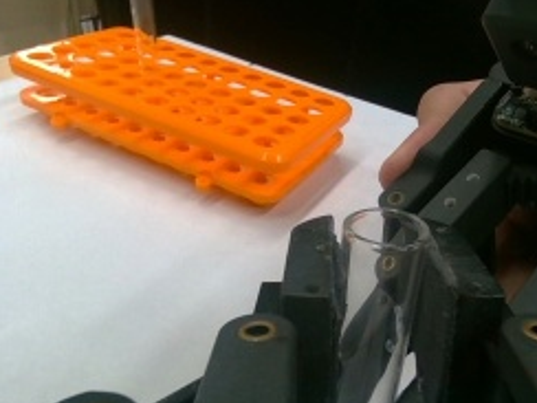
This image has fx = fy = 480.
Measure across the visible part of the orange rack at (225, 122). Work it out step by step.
True size ≈ 24.9 cm
Edges: (11, 56), (323, 160)
Size in pixels = √((323 - 11)² + (160 - 56)²) = 329 px
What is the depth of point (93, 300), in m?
0.253
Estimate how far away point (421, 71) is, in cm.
103.2
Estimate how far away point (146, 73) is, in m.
0.369
